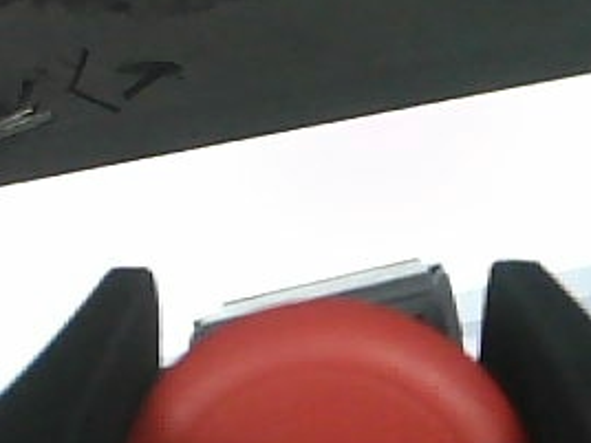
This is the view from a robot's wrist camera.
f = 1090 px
Q1. Report the point-to-point distance between the point at x=43, y=133 and the point at x=237, y=47. [meters]
A1. 0.070m

Q2. Report the point-to-point distance between the point at x=221, y=190 and the point at x=499, y=188. [meters]
A2. 0.078m

Q3. Report the point-to-point distance between the point at x=525, y=428 and the point at x=589, y=153. [meters]
A3. 0.223m

Q4. Need depth of the point at x=237, y=47 from the camera. [meters]
A4. 0.365m

Q5. depth of the point at x=499, y=188
[meters]
A5. 0.307m

